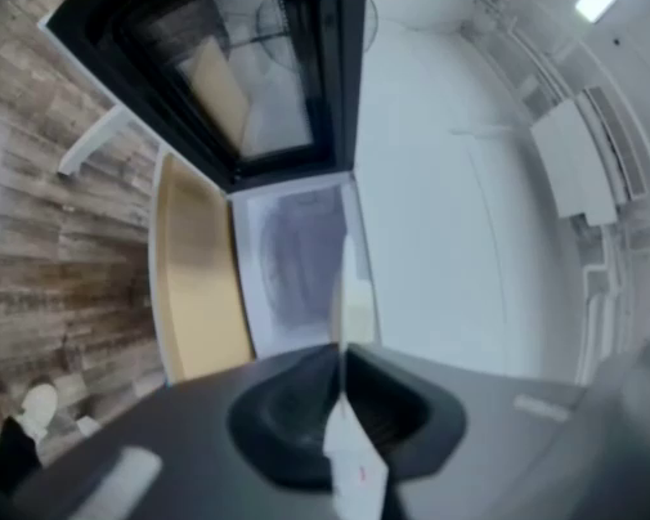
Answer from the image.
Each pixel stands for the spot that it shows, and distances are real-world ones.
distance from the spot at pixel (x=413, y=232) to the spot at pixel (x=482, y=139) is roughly one thousand ninety-two millimetres
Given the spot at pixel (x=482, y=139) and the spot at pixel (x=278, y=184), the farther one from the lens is the spot at pixel (x=482, y=139).
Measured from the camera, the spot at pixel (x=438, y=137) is one thousand one hundred seventy-eight millimetres away.
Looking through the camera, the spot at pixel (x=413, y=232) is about one thousand one hundred seventy-three millimetres away.
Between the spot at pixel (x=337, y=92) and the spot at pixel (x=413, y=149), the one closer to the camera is the spot at pixel (x=337, y=92).
